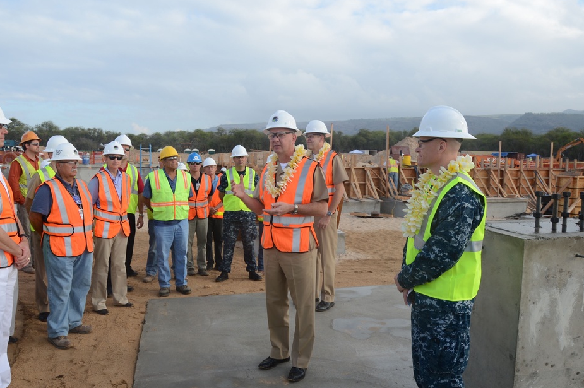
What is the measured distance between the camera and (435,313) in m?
2.59

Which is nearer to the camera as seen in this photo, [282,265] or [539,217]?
[539,217]

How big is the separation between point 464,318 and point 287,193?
1.79 m

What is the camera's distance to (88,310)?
5781 millimetres

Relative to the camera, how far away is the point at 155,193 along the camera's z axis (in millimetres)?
6441

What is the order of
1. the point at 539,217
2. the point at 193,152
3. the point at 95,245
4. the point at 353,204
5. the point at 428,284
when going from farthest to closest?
the point at 353,204, the point at 193,152, the point at 95,245, the point at 539,217, the point at 428,284

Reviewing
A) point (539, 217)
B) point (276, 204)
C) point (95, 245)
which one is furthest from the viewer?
point (95, 245)

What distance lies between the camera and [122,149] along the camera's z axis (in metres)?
5.91

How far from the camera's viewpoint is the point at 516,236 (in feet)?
9.87

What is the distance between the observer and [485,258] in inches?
128

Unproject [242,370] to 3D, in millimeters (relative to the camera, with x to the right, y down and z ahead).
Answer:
(-422, 1513, 3986)

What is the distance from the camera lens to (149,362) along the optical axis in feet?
13.5

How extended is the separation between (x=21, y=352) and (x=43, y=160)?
119 inches

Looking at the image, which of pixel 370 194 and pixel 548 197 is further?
pixel 370 194

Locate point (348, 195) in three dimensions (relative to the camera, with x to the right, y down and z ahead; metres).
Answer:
(2.52, 0.06, 21.07)

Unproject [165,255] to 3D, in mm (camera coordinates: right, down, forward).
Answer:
(-1749, 853, 6406)

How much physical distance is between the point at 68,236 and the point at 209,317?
1794mm

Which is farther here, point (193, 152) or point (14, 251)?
point (193, 152)

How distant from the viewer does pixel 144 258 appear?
30.3 feet

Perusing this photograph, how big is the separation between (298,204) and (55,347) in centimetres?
288

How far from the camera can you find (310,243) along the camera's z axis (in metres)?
3.97

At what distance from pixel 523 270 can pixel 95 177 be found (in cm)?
477

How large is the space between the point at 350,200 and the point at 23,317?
14699mm
